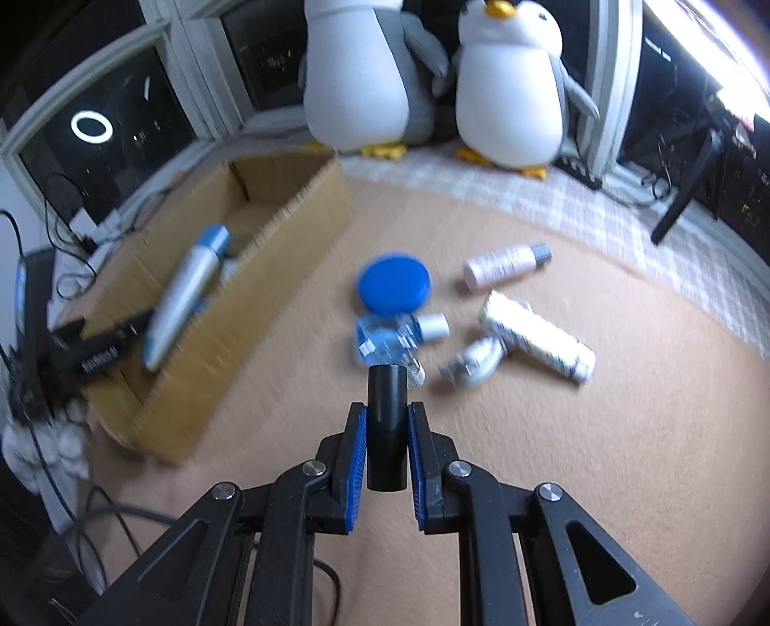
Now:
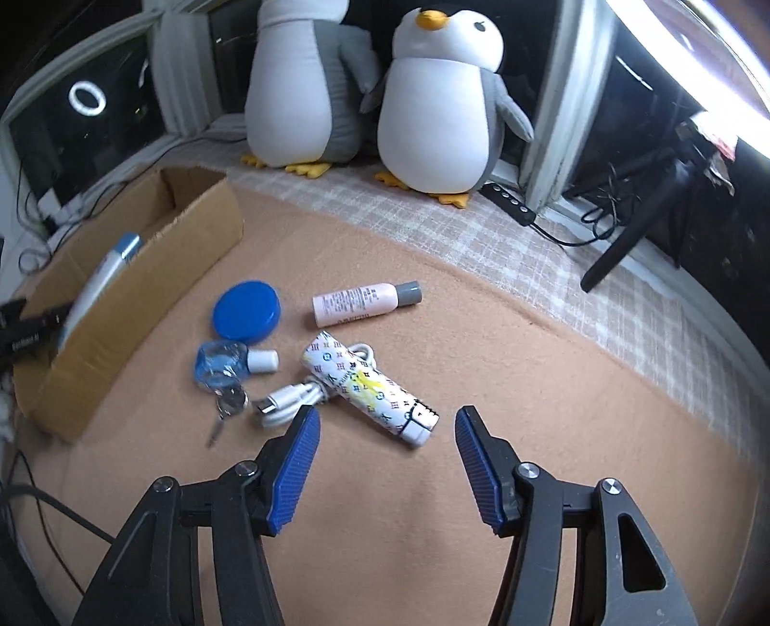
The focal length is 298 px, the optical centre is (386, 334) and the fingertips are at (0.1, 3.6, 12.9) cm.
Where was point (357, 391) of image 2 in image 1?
[536, 341]
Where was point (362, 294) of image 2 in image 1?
[509, 257]
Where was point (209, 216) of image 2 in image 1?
[327, 195]
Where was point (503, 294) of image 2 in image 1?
[603, 252]
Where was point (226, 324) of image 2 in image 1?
[377, 299]
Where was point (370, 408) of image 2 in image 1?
[548, 355]
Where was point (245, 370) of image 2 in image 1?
[418, 340]
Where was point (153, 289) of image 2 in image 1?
[277, 274]
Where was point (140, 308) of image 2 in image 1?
[264, 297]
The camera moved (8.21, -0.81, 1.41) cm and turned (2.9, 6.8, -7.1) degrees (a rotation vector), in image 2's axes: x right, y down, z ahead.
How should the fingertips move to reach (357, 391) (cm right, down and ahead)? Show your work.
Match in image 1: (536, 341)
Lens distortion: too large to triangulate
Estimated depth ≈ 15.3 cm
Right of the camera = (x - centre x) * depth / focal length = (357 - 386) * 15.3 / 298 = -1.5 cm
Down from the camera = (y - centre y) * depth / focal length = (391 - 334) * 15.3 / 298 = 2.9 cm
Offset = (right, down, depth) - fingertips = (-1.5, 2.9, 15.3) - (0.1, 3.6, 12.9) = (-1.6, -0.7, 2.4) cm
Would the fingertips close on that exact spot? no
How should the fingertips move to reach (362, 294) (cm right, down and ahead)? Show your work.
Match in image 1: (509, 257)
Lens distortion: too large to triangulate
Estimated depth ≈ 18.6 cm
Right of the camera = (x - centre x) * depth / focal length = (362 - 386) * 18.6 / 298 = -1.5 cm
Down from the camera = (y - centre y) * depth / focal length = (294 - 334) * 18.6 / 298 = -2.5 cm
Offset = (right, down, depth) - fingertips = (-1.5, -2.5, 18.6) - (0.1, 3.6, 12.9) = (-1.6, -6.1, 5.7) cm
Would the fingertips close on that exact spot? no
